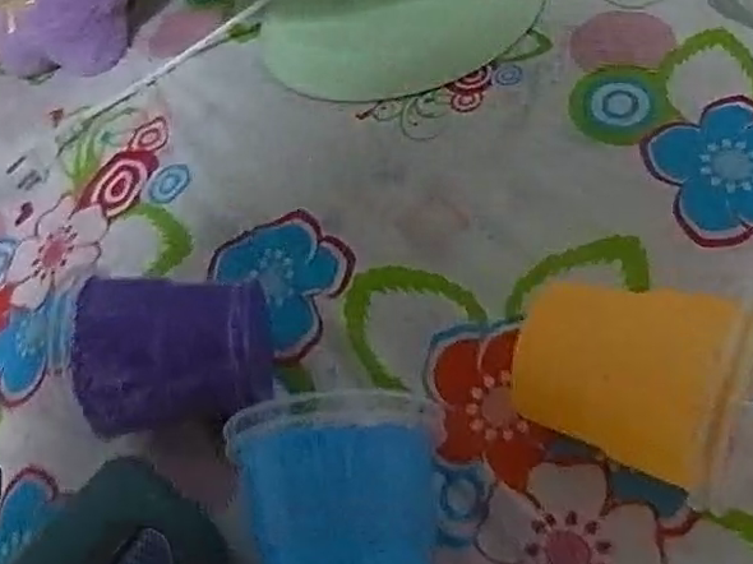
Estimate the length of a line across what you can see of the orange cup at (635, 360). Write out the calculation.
Actual size ≈ 5.7 cm
Edges: (600, 449), (665, 289)
Apparent size = √((665 - 600)² + (449 - 289)²) = 173 px
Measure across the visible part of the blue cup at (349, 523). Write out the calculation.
Actual size ≈ 5.9 cm
Edges: (250, 525), (436, 522)
Apparent size = √((436 - 250)² + (525 - 522)²) = 186 px
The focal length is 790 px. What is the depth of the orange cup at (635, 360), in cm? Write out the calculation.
Distance = focal length · actual size / apparent size = 790 · 5.7 / 173 = 26.0 cm
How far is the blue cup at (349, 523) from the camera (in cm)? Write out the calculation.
Distance = focal length · actual size / apparent size = 790 · 5.9 / 186 = 25.1 cm
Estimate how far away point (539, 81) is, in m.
0.400
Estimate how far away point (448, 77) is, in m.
0.409
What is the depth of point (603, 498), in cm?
27.9
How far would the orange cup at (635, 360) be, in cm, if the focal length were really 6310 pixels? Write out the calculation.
Distance = focal length · actual size / apparent size = 6310 · 5.7 / 173 = 207.9 cm
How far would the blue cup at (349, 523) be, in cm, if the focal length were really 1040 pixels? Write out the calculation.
Distance = focal length · actual size / apparent size = 1040 · 5.9 / 186 = 33.0 cm
